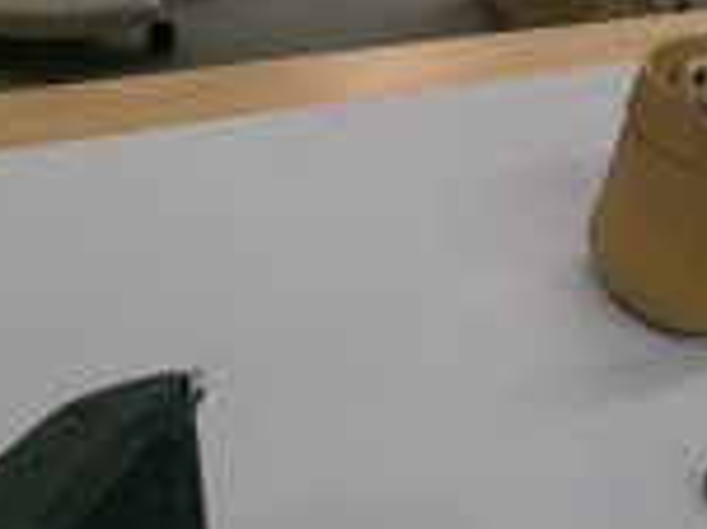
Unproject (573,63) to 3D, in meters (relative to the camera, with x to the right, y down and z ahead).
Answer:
(0.121, -0.109, 0.553)

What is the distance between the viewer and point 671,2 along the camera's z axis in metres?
1.808

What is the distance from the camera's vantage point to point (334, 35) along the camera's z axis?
2.108 meters

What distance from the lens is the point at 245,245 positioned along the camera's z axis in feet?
1.206

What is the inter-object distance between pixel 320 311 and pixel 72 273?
0.084m

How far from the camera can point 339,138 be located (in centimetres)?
43.5

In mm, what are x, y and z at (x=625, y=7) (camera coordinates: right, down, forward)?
(479, -451, 1781)

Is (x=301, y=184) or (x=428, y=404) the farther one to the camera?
(x=301, y=184)

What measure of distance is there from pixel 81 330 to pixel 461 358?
0.117 metres

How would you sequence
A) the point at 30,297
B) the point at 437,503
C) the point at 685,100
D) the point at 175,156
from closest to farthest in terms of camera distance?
the point at 437,503, the point at 685,100, the point at 30,297, the point at 175,156

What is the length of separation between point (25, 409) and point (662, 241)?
193 mm

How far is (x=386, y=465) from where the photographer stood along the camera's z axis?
0.278 metres

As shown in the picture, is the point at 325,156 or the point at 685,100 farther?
the point at 325,156

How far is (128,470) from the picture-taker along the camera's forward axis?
83 mm

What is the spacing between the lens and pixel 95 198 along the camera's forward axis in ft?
1.294

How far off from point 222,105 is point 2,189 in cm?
13.1

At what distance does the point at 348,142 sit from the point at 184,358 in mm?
145

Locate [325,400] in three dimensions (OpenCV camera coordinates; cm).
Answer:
(-0.7, 4.0, 30.1)

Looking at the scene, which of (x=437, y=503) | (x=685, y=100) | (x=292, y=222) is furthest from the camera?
(x=292, y=222)

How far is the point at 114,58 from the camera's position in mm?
1971

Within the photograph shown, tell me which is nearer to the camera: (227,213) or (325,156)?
(227,213)

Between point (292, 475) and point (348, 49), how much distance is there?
6.028 feet

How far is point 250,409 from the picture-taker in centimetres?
29.7
